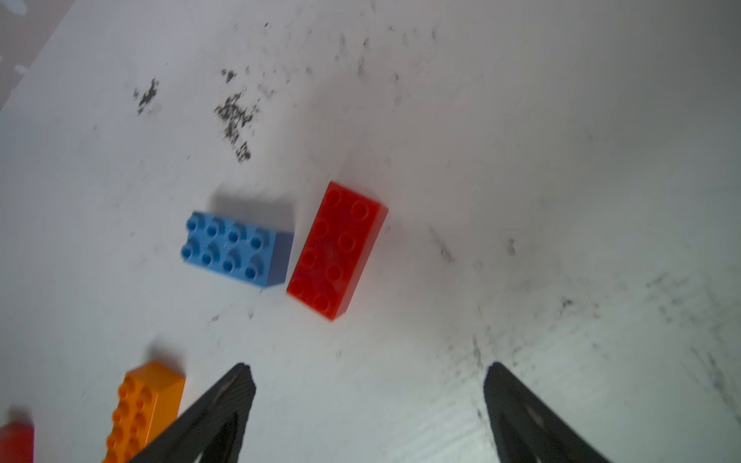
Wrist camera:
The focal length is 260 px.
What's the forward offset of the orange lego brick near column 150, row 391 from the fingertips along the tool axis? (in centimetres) 4.3
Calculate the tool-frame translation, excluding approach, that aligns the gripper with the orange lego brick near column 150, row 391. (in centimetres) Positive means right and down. -14.2, 7.6
